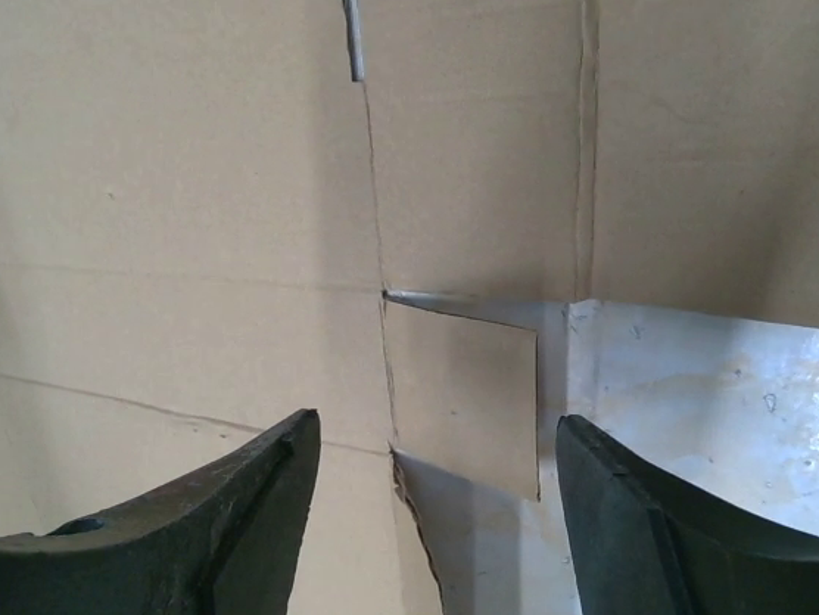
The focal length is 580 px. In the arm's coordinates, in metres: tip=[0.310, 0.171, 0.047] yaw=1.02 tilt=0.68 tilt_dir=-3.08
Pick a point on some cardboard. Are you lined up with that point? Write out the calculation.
Cardboard: at (464, 385)
Spot straight below the gripper: (482, 384)
Gap right in the picture ≈ -0.006 m
Gap up in the picture ≈ -0.001 m
Picture right, in the arm's axes = (cos(yaw), sin(yaw)) = (cos(1.02), sin(1.02)) = (0.523, 0.852)
Picture up, in the arm's axes = (-sin(yaw), cos(yaw)) = (-0.852, 0.523)
Move = gap right * picture right + gap up * picture up = -0.006 * (0.523, 0.852) + (-0.001) * (-0.852, 0.523) = (-0.002, -0.006) m
Goal = tip + move = (0.310, 0.171) + (-0.002, -0.006) = (0.308, 0.165) m
Length of the move = sqrt((-0.002)^2 + (-0.006)^2) = 0.006 m
Lined up (within 0.02 m)? 0.006 < 0.02, so yes
